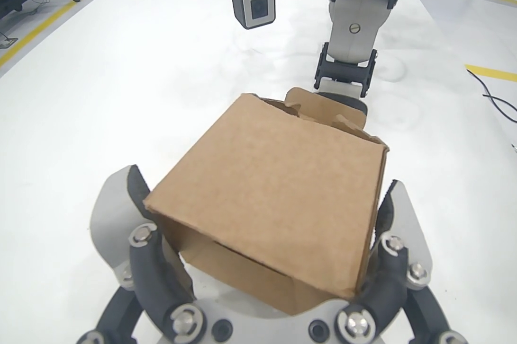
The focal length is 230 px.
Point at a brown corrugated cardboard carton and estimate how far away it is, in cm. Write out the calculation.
Pixel: (269, 204)
Opposite edges: (191, 147), (370, 235)
Apparent size = √((370 - 191)² + (235 - 147)²) = 199 px
Actual size ≈ 8.8 cm
Distance from the camera = focal length · actual size / apparent size = 230 · 8.8 / 199 = 10.2 cm
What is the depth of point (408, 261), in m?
0.081
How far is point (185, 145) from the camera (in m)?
0.204
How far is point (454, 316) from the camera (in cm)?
14.4
